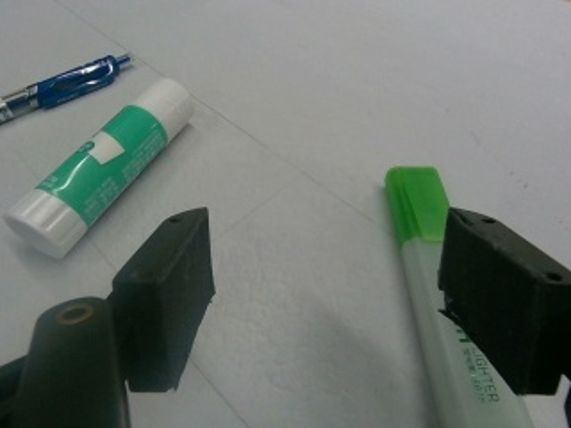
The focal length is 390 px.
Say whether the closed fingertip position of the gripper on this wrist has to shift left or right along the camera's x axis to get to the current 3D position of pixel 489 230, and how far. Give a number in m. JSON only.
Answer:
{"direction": "right", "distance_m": 0.033}

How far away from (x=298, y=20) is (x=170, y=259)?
0.26 metres

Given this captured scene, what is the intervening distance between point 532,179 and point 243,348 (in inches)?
6.34

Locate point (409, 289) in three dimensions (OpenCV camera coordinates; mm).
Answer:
(48, 29, 149)

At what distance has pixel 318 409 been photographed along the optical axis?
0.410ft

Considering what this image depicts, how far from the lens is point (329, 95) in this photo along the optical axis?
0.749 ft

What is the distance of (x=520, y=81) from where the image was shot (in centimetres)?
24.2

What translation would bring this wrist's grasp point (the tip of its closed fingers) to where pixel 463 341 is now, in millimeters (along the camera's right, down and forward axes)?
(46, 34, 10)

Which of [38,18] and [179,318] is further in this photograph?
[38,18]

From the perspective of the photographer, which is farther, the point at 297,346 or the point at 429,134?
the point at 429,134

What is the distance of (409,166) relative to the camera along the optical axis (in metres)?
0.17

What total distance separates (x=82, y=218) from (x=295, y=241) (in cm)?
8.5

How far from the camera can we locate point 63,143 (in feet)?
0.66

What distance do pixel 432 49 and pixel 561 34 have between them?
0.344 feet

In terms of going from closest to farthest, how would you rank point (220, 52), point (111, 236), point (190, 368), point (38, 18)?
1. point (190, 368)
2. point (111, 236)
3. point (220, 52)
4. point (38, 18)

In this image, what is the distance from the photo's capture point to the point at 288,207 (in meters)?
0.18

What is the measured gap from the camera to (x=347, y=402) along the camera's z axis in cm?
12.7

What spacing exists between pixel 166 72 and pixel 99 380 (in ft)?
0.74

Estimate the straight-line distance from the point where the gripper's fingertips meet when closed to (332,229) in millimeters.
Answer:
58

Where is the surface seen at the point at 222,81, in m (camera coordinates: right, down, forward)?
(-0.039, -0.081, 0.237)

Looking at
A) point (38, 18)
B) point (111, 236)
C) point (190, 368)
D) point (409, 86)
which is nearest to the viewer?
point (190, 368)

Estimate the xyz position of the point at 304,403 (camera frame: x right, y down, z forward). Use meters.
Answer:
(0.006, 0.062, 0.126)

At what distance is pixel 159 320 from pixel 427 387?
0.332 feet

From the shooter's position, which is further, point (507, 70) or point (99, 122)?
point (507, 70)

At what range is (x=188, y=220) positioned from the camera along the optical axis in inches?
3.60

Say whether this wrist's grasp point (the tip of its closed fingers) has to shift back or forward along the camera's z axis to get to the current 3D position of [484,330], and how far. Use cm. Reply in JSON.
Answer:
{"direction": "back", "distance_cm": 3.1}

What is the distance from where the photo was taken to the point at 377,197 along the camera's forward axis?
18.0 centimetres
